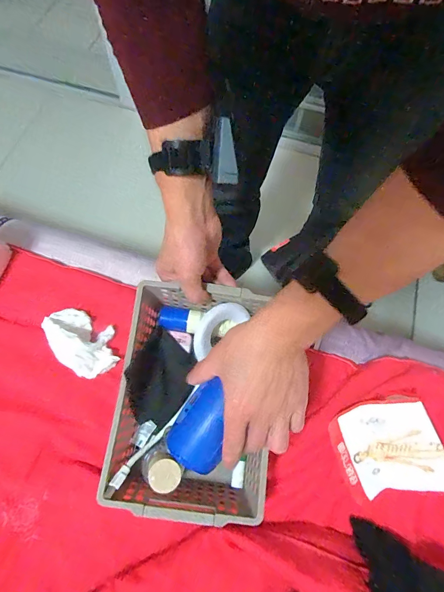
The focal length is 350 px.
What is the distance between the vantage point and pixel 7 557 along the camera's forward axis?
0.413m

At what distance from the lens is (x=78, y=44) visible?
30.80 inches

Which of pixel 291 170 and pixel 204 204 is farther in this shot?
pixel 291 170

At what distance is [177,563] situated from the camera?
0.408m

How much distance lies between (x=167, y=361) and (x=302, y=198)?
767mm

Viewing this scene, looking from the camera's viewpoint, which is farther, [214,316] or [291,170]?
[291,170]

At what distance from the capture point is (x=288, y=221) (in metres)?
1.077

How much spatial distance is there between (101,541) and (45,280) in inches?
14.64

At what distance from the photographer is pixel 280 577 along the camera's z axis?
406 mm

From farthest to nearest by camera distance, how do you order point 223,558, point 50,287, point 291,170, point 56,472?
point 291,170 > point 50,287 > point 56,472 > point 223,558

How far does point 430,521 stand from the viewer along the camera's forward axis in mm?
454

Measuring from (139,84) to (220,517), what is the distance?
0.472 meters

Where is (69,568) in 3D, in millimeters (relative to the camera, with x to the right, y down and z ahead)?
(-182, 326, 415)

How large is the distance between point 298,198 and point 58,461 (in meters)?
0.914

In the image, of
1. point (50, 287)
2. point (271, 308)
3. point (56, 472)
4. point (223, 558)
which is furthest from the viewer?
point (50, 287)

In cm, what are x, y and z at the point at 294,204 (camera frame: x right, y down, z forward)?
(22.4, -28.2, 106.9)

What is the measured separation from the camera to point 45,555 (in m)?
0.420

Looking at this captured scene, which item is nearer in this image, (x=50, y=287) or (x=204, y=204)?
(x=204, y=204)

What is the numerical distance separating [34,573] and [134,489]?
149 mm

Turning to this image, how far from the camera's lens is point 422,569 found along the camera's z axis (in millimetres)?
425

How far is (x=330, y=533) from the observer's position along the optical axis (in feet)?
1.438

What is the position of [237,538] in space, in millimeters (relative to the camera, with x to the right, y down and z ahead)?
(19, 297, 425)

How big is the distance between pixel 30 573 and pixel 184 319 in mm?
353
